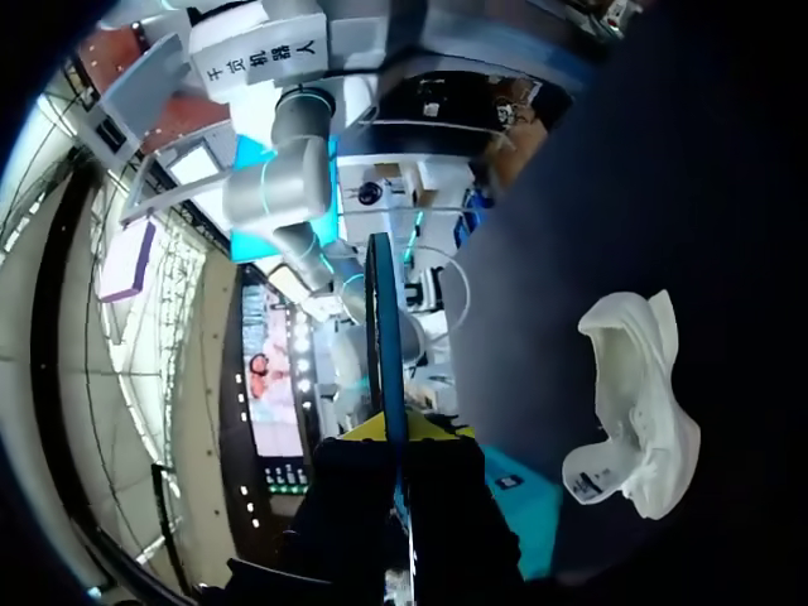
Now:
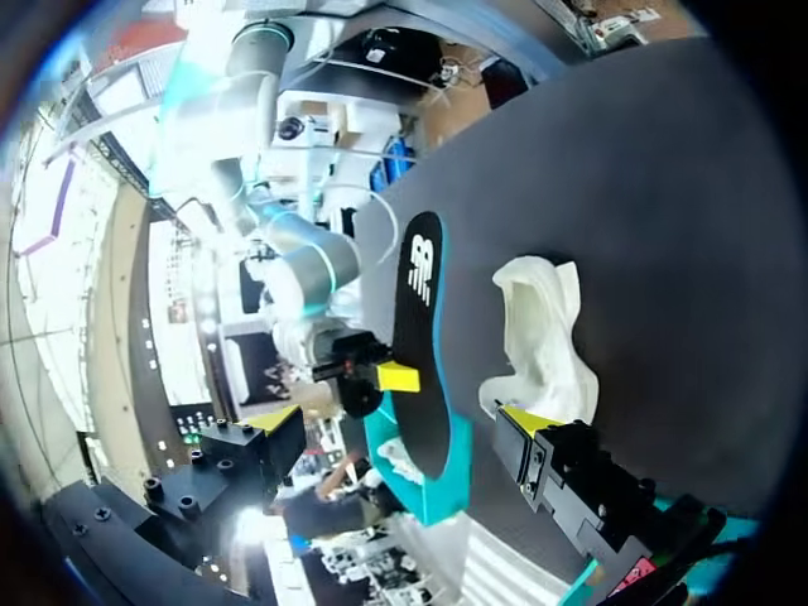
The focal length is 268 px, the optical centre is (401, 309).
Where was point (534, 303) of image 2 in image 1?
[628, 350]
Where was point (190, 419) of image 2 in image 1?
[278, 470]
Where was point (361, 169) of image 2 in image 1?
[445, 227]
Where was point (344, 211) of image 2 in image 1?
[434, 271]
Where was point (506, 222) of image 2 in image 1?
[588, 258]
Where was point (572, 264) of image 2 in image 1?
[664, 293]
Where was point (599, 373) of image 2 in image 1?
[701, 422]
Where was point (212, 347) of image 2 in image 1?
[307, 405]
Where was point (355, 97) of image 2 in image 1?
[424, 155]
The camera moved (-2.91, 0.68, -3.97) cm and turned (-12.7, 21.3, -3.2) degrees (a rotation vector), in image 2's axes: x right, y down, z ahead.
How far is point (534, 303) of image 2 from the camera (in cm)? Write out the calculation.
Match in image 1: (628, 350)
Lens distortion: too large to triangulate
Estimated depth ≈ 32.6 cm
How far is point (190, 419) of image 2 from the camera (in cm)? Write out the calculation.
Match in image 1: (278, 470)
Lens distortion: too large to triangulate
Estimated depth ≈ 450.1 cm
